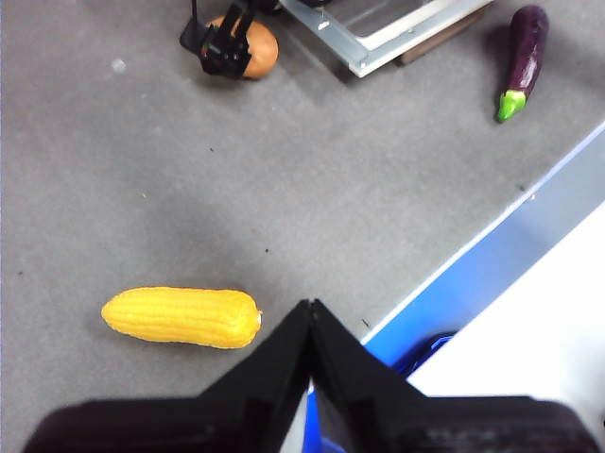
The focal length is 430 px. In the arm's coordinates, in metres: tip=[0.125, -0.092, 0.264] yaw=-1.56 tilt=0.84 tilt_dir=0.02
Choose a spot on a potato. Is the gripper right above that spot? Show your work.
Potato: at (253, 48)
Where the gripper would land: (318, 409)
Gap right in the image ≈ -0.064 m
Gap up in the image ≈ 0.359 m
Image right, in the arm's axes = (cos(yaw), sin(yaw)) = (cos(-1.56), sin(-1.56)) = (0.011, -1.000)
Image up, in the arm's axes = (-sin(yaw), cos(yaw)) = (1.000, 0.011)
Move = gap right × image right + gap up × image up = -0.064 × (0.011, -1.000) + 0.359 × (1.000, 0.011) = (0.358, 0.068) m
New position = tip + move = (0.125, -0.092) + (0.358, 0.068) = (0.483, -0.024) m
Length of the move = √(0.358² + 0.068²) = 0.364 m
Lined up (within 0.02 m)? 0.364 ≥ 0.02, so no
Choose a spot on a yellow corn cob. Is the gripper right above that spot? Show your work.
Yellow corn cob: at (181, 318)
Where the gripper would land: (318, 409)
Gap right in the image ≈ -0.108 m
Gap up in the image ≈ 0.065 m
Image right, in the arm's axes = (cos(yaw), sin(yaw)) = (cos(-1.56), sin(-1.56)) = (0.011, -1.000)
Image up, in the arm's axes = (-sin(yaw), cos(yaw)) = (1.000, 0.011)
Move = gap right × image right + gap up × image up = -0.108 × (0.011, -1.000) + 0.065 × (1.000, 0.011) = (0.064, 0.109) m
New position = tip + move = (0.125, -0.092) + (0.064, 0.109) = (0.189, 0.017) m
Length of the move = √(0.064² + 0.109²) = 0.126 m
Lined up (within 0.02 m)? 0.126 ≥ 0.02, so no
